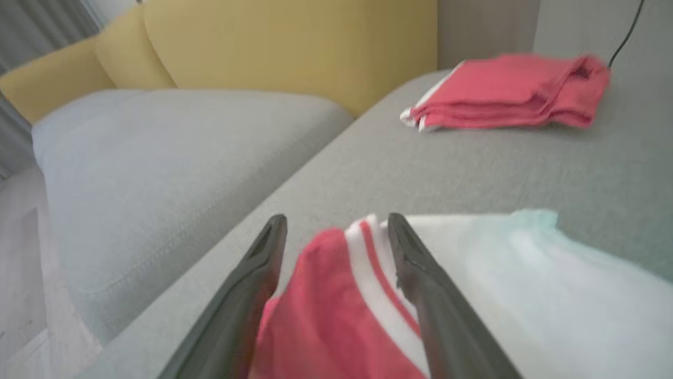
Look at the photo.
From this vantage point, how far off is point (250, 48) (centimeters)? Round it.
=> around 70 centimeters
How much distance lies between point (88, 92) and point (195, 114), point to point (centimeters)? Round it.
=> around 196 centimeters
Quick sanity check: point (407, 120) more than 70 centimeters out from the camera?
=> no
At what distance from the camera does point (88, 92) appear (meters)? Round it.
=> around 1.82 meters
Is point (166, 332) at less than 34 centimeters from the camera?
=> yes
